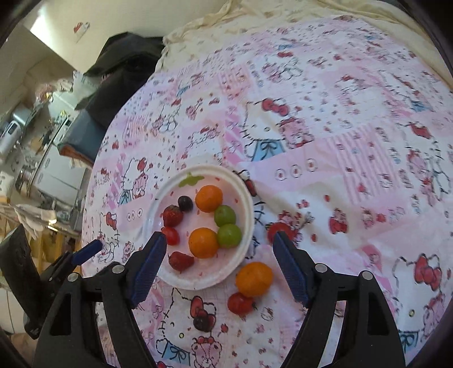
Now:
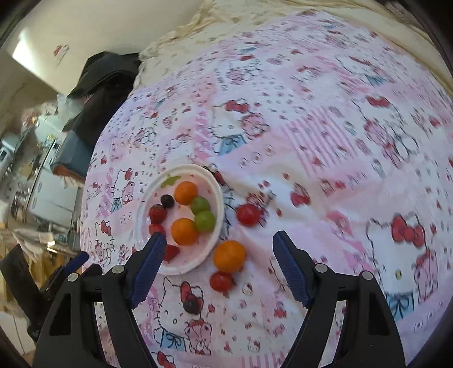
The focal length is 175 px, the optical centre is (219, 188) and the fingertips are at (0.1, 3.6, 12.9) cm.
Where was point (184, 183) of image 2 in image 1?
[208, 187]
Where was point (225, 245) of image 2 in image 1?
[250, 266]
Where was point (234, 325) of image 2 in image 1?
[247, 348]
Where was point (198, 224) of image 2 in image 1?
[221, 237]
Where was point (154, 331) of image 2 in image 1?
[157, 341]
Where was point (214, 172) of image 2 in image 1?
[245, 180]
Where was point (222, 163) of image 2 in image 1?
[256, 170]
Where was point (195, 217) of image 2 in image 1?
[219, 229]
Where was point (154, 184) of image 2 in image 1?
[171, 182]
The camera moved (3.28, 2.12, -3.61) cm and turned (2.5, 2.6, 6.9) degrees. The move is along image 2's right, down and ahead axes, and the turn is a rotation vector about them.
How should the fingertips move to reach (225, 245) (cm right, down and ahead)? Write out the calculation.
In image 1: (250, 266)
Lens distortion: too large to triangulate
Estimated depth: about 21.1 cm
Right of the camera: about 0.7 cm
Down from the camera: about 7.1 cm
From the fingertips = (right, down, depth) - fingertips = (0.7, 7.1, 21.1) - (0.1, 3.6, 12.9) = (0.6, 3.5, 8.2) cm
Between the fingers? no
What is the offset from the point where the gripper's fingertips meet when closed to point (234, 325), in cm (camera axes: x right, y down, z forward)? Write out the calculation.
In image 1: (247, 348)
Lens distortion: too large to triangulate
Estimated depth: about 17.3 cm
Right of the camera: about 1.9 cm
Down from the camera: about 17.7 cm
From the fingertips = (right, down, depth) - fingertips = (1.9, 17.7, 17.3) - (0.1, 3.6, 12.9) = (1.8, 14.1, 4.4) cm
Between the fingers? no
